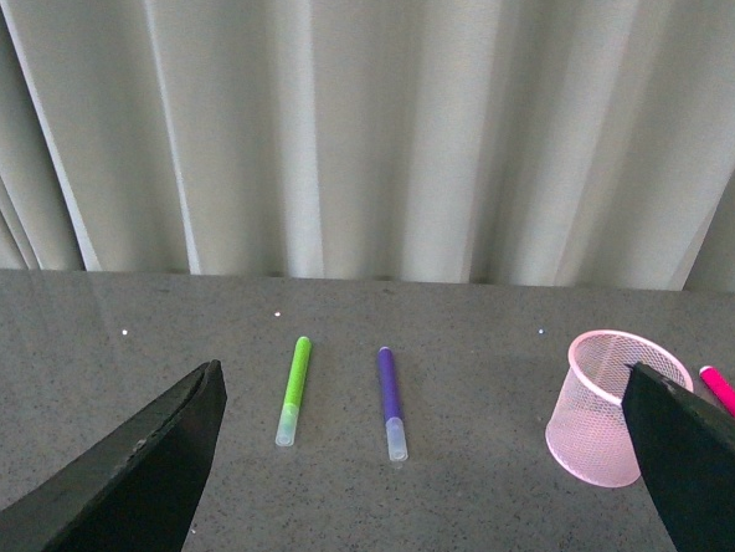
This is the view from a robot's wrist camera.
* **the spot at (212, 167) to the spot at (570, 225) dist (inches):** 17.1
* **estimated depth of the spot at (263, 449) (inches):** 16.5
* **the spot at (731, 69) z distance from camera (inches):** 20.1
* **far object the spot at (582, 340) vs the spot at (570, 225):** spot at (570, 225)
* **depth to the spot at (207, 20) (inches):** 19.5
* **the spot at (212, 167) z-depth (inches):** 22.7
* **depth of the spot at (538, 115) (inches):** 22.0
